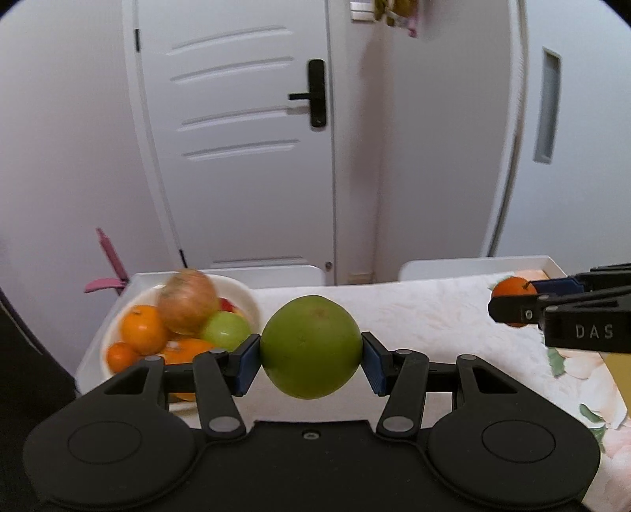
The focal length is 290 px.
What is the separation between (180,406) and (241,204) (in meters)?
1.11

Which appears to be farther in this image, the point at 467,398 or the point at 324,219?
the point at 324,219

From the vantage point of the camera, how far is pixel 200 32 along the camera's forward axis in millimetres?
776

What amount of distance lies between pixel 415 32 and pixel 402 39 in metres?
0.18

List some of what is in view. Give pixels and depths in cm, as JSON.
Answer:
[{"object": "large green fruit", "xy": [311, 346], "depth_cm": 11.8}, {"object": "orange", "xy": [510, 287], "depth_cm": 15.8}, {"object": "white door", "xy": [252, 149], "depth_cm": 108.7}, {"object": "white fruit bowl", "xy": [244, 293], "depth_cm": 34.7}]

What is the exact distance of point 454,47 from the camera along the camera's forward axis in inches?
15.18

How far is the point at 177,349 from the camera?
0.23 metres

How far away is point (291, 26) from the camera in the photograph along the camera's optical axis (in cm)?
79.1

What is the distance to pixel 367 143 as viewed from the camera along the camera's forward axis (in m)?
1.08

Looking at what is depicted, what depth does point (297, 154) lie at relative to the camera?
1105 millimetres

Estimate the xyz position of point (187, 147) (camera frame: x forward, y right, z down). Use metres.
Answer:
(1.061, -0.515, -0.519)

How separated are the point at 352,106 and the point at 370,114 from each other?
0.254 feet

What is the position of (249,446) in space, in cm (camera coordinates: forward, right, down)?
(5.4, -1.3, 3.7)

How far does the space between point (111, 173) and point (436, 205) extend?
107.0cm

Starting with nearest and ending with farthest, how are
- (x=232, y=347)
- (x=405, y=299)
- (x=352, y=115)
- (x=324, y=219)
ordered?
(x=232, y=347) < (x=405, y=299) < (x=352, y=115) < (x=324, y=219)

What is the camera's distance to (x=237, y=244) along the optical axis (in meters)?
1.35

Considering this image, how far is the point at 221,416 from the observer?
0.06 metres

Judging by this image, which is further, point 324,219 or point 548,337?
point 324,219
